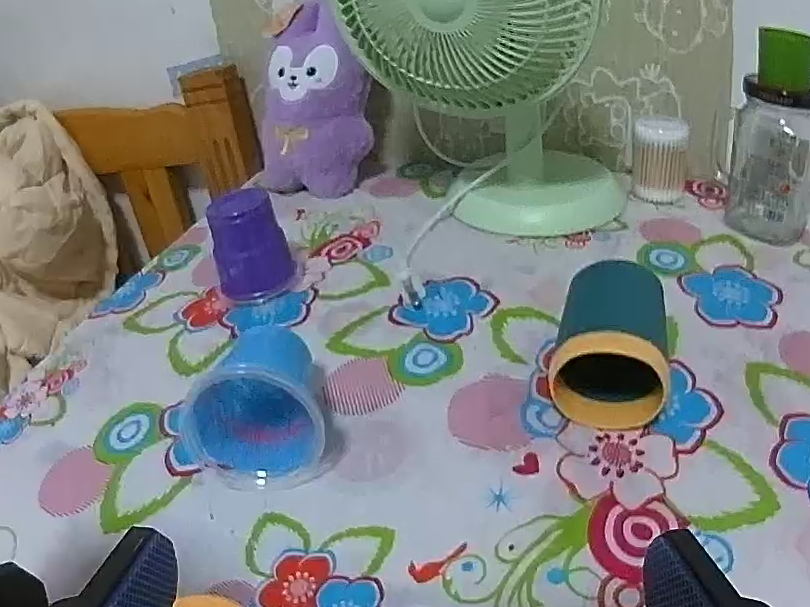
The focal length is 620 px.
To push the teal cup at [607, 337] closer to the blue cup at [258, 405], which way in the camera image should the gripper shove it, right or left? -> Left.
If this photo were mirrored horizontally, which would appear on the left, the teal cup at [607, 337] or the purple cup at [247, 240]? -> The teal cup.
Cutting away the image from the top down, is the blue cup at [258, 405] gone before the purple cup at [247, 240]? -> No.
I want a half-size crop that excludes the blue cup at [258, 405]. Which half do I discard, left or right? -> Left.
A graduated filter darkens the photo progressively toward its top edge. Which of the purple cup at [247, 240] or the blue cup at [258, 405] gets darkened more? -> The purple cup.
